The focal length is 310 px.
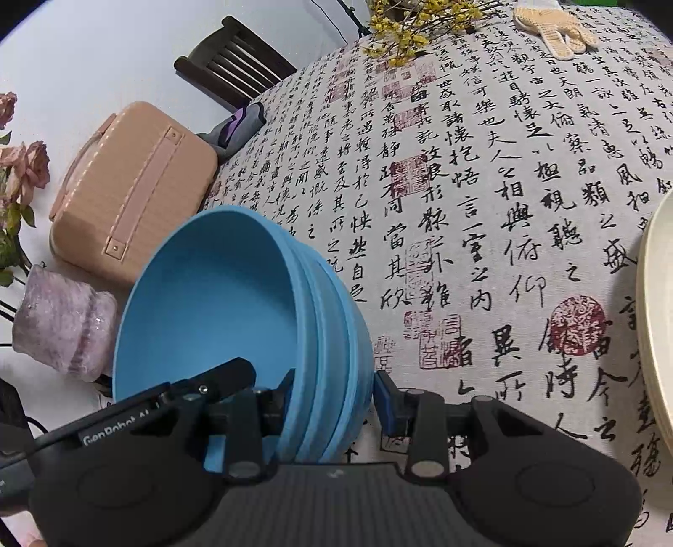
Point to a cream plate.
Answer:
[656,315]

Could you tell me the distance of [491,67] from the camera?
26.5 cm

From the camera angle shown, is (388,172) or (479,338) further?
(388,172)

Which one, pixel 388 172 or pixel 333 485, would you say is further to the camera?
pixel 388 172

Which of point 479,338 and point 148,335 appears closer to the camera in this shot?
point 148,335

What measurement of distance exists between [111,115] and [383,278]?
56.1 cm

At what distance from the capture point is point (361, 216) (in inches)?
11.57

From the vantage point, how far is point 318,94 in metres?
0.463

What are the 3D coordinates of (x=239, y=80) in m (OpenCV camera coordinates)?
(-0.313, -0.718, 0.783)

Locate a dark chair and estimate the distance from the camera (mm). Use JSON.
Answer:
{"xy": [235, 63], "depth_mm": 773}

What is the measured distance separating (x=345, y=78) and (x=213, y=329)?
0.480m

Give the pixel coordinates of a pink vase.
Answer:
(63, 319)

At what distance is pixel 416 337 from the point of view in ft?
0.725

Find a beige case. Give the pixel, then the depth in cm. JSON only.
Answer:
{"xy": [134, 189], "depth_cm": 41.0}

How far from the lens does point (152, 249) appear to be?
446 mm

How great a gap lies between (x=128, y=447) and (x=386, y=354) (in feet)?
0.637

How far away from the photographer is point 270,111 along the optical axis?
55.1 centimetres

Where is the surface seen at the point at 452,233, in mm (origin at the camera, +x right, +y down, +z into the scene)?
(91, -55, 232)

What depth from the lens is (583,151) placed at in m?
0.179

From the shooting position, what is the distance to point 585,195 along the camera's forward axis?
6.79 inches
